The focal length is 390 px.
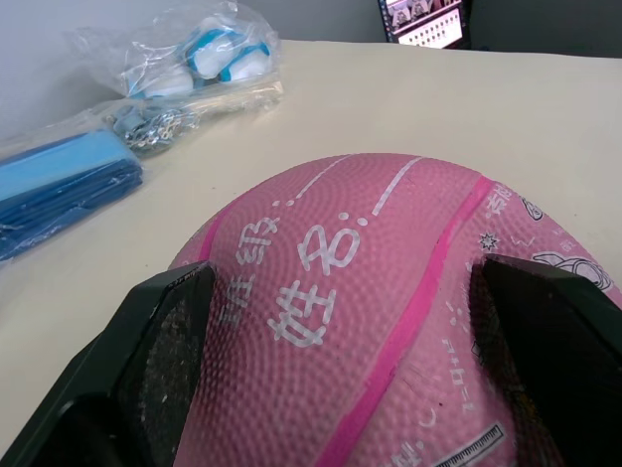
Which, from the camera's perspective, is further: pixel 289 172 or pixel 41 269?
pixel 41 269

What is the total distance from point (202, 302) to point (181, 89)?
52.2cm

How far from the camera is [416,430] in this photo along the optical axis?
69 mm

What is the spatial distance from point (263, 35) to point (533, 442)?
620mm

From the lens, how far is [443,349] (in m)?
0.078

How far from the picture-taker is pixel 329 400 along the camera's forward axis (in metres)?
0.071

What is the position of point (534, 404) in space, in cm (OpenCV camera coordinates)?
(4.5, 3.5, 7.8)

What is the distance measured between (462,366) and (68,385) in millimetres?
69

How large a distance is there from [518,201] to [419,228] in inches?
1.45

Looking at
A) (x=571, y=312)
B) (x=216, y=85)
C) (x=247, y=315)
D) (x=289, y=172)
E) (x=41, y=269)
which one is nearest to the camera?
(x=571, y=312)

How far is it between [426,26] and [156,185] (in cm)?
79.2

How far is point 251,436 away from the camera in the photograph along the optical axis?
0.241 feet

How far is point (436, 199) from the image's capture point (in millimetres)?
102

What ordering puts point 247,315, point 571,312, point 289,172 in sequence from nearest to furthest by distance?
point 571,312, point 247,315, point 289,172

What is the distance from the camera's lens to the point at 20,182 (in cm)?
36.9

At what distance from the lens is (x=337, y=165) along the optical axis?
116mm

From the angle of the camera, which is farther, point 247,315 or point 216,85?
point 216,85

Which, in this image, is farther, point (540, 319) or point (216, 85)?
point (216, 85)

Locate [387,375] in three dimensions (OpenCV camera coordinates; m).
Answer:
(0.014, 0.026, 0.073)

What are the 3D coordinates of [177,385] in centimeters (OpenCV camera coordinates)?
(-2.6, 2.9, 7.5)

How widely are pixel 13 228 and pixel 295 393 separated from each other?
392 millimetres

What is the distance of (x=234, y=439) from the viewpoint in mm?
75

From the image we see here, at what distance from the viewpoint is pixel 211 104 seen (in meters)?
0.505
